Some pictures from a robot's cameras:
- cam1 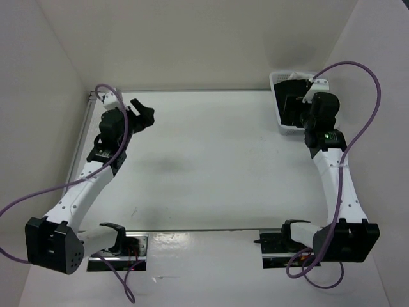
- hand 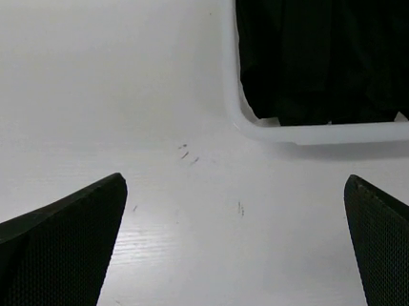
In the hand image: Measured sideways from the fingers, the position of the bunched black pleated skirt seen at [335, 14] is 9.4 centimetres to the right.
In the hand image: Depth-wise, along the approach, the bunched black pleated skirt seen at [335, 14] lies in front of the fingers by 26.0 centimetres.
